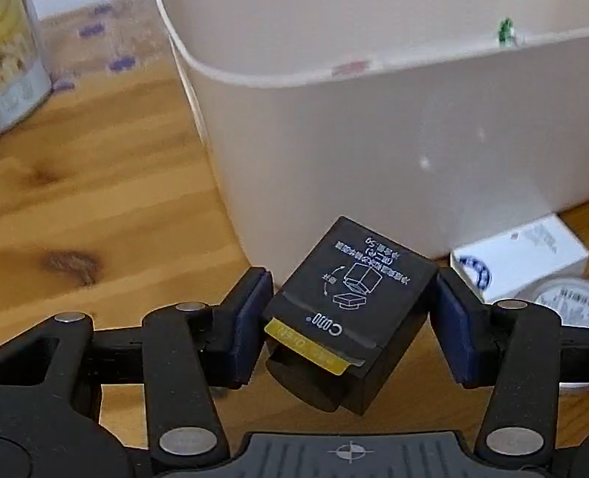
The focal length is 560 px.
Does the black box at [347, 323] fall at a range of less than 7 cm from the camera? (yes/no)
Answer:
no
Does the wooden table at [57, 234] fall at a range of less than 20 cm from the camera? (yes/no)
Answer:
no
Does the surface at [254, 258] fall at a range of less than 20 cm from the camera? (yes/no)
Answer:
no
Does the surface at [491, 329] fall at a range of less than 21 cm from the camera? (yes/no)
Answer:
yes
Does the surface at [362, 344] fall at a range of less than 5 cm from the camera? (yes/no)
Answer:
no
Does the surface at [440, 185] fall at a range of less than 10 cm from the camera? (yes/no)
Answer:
no
